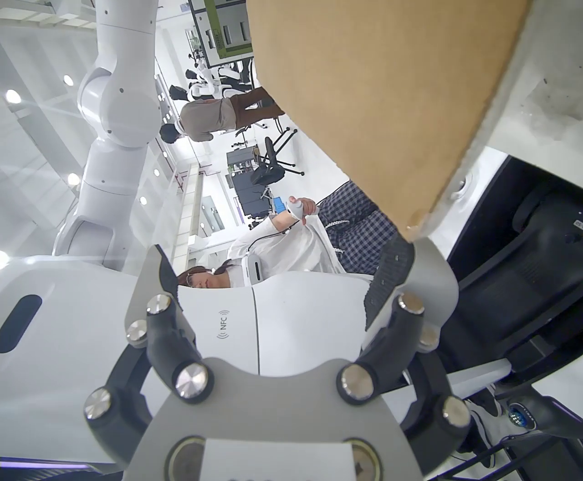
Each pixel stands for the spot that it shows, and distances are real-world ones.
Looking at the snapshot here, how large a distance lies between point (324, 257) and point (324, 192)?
175.0 cm

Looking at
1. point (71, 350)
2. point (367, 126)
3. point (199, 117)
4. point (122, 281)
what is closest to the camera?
point (367, 126)

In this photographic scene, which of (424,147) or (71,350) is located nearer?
(424,147)

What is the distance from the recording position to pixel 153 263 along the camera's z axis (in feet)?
0.33

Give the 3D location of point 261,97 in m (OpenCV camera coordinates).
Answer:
(-0.223, -1.619, 2.568)

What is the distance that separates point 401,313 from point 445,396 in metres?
0.03

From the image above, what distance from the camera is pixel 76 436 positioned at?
0.614 feet

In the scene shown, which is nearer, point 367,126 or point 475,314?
point 367,126

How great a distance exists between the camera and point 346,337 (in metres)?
0.28

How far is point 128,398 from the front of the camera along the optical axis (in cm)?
6.5

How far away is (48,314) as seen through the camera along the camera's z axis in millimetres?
233

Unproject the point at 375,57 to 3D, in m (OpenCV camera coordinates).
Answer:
(0.033, -0.060, 0.071)

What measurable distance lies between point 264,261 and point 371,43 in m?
0.88

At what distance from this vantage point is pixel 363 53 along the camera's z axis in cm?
7.6

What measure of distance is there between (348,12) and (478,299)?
64.1cm

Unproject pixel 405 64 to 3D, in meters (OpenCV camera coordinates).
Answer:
(0.038, -0.050, 0.060)

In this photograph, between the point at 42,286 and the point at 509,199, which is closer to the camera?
the point at 42,286

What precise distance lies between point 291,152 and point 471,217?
3080mm

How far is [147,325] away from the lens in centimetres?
7.5

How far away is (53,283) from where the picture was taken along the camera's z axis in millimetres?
260

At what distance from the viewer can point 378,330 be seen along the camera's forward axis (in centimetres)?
7.4

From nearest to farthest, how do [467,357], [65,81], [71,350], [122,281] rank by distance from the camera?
[71,350]
[122,281]
[467,357]
[65,81]

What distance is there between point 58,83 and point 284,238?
568.8cm
